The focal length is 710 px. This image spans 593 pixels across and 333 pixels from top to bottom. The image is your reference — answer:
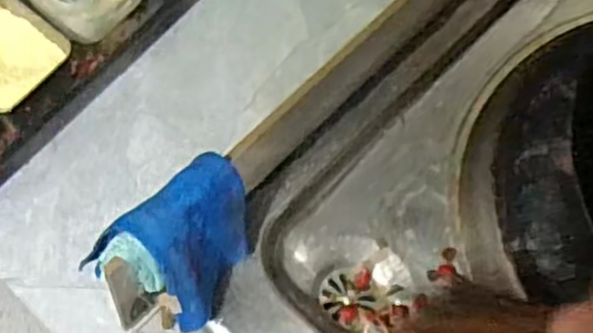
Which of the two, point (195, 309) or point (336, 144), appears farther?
point (336, 144)

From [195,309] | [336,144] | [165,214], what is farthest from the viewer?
[336,144]

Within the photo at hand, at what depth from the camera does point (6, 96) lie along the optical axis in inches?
26.16

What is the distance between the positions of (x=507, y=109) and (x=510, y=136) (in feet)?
0.129

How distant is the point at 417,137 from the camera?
0.713 metres

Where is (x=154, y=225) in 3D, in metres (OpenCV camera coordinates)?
(-0.094, 0.039, 0.461)

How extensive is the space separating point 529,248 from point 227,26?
0.385 meters

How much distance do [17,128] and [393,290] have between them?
39.7 cm

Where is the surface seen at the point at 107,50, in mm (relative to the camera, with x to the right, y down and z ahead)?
(-203, -124, 753)

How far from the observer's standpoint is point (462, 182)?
69.4 cm

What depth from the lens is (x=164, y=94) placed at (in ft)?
2.437

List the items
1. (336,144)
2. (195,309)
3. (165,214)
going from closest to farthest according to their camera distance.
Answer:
(165,214) → (195,309) → (336,144)

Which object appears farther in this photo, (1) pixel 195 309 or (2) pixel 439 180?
(2) pixel 439 180

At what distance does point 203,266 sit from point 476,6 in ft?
1.300

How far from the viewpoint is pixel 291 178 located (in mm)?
641

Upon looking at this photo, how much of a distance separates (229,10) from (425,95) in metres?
0.232

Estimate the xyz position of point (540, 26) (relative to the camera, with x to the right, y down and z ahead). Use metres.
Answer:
(0.232, -0.134, 0.777)

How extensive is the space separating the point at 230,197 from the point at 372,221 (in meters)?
0.206

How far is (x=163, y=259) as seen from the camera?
466 mm

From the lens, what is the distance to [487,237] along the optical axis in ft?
2.176

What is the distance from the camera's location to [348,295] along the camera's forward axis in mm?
653

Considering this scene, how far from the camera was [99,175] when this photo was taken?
2.283 feet
